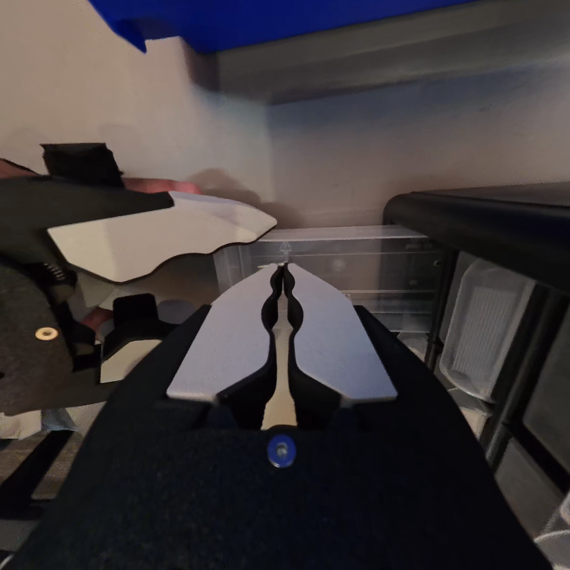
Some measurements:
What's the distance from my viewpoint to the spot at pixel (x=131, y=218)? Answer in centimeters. 8.9
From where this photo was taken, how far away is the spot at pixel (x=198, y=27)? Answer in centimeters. 10.5
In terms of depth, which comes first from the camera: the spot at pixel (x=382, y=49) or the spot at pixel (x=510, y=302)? spot at pixel (x=510, y=302)
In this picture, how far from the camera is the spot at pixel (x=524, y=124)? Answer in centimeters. 14.3
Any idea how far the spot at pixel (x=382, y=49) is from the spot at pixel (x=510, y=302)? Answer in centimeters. 14.8
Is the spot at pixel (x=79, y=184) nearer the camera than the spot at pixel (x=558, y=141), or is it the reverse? spot at pixel (x=79, y=184)
